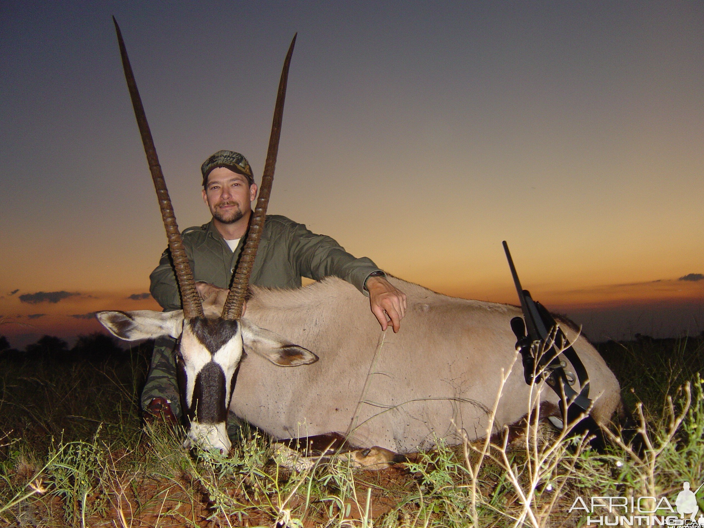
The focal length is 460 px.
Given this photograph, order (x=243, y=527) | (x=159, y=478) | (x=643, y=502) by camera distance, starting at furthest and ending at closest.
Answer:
(x=159, y=478) > (x=243, y=527) > (x=643, y=502)

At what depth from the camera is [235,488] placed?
2435mm

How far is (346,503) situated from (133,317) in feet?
6.95

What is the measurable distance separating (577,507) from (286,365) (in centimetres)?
202

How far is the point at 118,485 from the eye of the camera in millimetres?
2603

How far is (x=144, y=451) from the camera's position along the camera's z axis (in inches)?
132

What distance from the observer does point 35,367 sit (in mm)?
9674

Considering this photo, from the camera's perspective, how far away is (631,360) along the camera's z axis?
6.36 metres

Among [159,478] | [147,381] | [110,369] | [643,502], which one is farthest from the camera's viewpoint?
[110,369]

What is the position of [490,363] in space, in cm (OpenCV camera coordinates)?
(99, 71, 328)

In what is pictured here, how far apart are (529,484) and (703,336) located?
224 inches

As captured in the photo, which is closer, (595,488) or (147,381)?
(595,488)

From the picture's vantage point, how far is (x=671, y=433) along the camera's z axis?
4.89 ft

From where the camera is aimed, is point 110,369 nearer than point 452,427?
No

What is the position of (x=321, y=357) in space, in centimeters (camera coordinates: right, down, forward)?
(-23, 71, 353)

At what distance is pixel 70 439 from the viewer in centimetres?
437

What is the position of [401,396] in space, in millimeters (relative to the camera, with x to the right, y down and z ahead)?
(353, 947, 3287)

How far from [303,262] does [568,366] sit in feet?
8.12

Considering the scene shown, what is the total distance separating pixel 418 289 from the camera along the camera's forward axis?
388 cm

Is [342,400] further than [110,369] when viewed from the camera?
No

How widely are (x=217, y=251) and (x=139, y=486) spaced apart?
240 cm

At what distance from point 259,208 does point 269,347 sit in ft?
3.40

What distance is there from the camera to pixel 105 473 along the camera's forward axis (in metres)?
2.43
